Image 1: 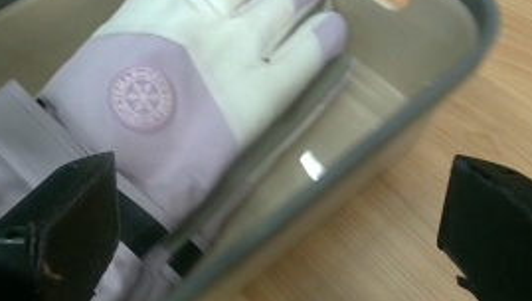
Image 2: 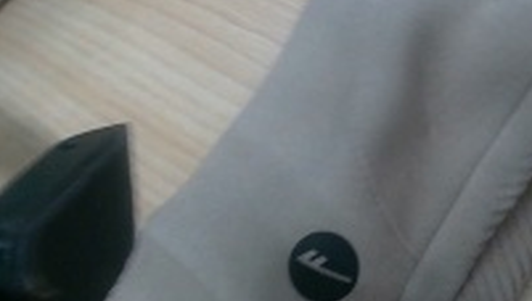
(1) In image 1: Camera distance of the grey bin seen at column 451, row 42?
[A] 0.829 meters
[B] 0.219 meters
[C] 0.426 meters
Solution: [B]
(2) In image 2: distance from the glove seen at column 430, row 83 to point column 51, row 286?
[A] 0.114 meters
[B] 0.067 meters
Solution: [A]
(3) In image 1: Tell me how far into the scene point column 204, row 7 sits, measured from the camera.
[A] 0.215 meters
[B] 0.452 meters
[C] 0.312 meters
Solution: [A]
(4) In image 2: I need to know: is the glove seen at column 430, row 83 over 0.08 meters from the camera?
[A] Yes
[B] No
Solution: [A]
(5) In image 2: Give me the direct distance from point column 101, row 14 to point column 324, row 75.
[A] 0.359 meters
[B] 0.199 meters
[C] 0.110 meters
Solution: [C]
